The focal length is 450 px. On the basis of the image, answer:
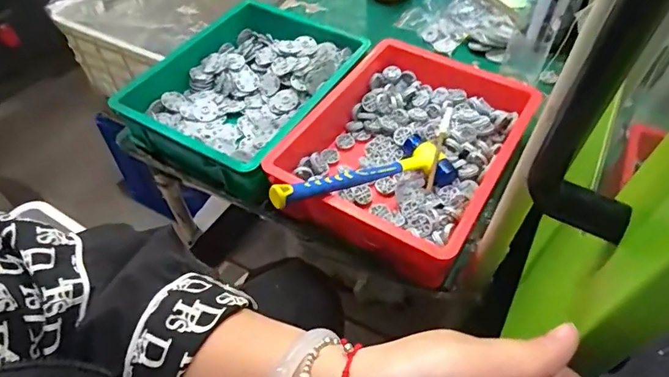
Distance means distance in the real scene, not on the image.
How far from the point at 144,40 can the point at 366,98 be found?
2.767 feet

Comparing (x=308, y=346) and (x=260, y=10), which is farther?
(x=260, y=10)

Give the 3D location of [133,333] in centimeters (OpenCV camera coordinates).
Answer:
(-11.3, 8.1, 25.5)

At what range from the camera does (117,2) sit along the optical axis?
1.20 metres

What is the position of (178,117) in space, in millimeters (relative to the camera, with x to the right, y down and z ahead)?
(-248, -112, 720)

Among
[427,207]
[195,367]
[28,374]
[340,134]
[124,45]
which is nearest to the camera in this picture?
[28,374]

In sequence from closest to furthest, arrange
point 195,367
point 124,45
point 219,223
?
1. point 195,367
2. point 219,223
3. point 124,45

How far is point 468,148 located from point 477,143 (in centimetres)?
1.9

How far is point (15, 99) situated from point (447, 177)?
1845 millimetres

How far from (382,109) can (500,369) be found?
56.5 centimetres

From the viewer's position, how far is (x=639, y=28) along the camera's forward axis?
0.581 feet

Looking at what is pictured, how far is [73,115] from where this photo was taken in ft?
5.48

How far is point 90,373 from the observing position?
22.5 centimetres

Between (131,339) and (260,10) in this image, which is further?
(260,10)

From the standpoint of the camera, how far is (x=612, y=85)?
198 mm

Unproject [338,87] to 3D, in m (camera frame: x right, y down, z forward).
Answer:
(0.006, -0.151, 0.679)

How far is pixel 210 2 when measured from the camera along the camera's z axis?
1266mm

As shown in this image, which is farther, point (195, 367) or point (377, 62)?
point (377, 62)

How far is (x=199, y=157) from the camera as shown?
60.8cm

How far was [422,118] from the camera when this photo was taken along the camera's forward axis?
2.343 feet

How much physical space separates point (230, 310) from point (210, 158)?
37.2cm

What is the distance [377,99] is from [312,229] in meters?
0.25

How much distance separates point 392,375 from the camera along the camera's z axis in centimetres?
20.3
